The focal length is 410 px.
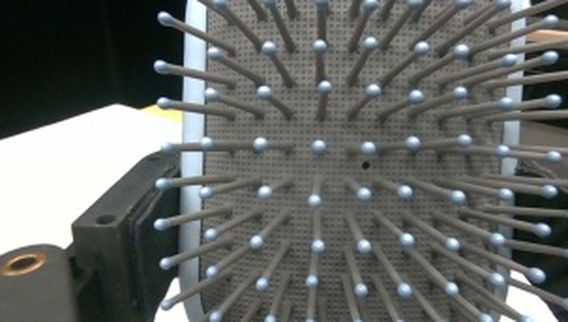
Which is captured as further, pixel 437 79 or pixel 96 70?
pixel 96 70

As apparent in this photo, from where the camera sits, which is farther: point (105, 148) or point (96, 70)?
point (96, 70)

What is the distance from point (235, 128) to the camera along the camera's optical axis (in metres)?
0.083

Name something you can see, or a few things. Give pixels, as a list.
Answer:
- hairbrush [364, 150]

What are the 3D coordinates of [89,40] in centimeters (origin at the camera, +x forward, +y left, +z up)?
(124.6, 57.8, 36.1)

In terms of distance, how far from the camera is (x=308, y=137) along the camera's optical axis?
0.081 metres

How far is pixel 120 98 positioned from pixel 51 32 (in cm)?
28.7

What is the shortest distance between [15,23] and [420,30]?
127.2 cm

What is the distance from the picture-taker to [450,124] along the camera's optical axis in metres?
0.080

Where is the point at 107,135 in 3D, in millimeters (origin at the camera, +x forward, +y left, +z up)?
(561, 235, 34)

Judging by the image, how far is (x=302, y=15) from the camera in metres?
0.081

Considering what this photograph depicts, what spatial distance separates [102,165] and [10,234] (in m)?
0.136

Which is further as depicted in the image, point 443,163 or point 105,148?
point 105,148

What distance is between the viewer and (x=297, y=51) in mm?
81

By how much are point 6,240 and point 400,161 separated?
38.3 cm

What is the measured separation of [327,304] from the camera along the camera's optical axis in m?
0.081

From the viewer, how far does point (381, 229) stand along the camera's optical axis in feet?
0.263

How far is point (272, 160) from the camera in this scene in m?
0.082
